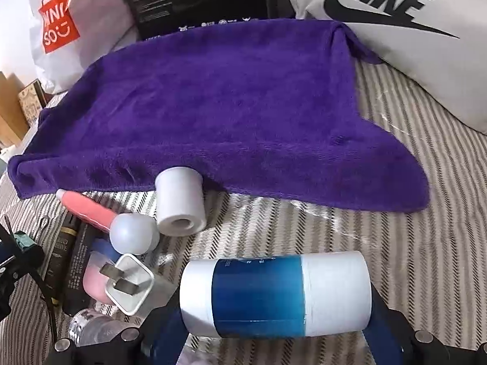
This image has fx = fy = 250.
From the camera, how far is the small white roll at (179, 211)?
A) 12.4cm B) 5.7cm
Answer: A
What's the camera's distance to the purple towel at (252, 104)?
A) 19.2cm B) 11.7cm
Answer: A
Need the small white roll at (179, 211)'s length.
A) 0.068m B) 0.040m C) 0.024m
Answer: B
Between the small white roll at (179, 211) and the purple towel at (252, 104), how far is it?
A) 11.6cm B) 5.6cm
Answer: A
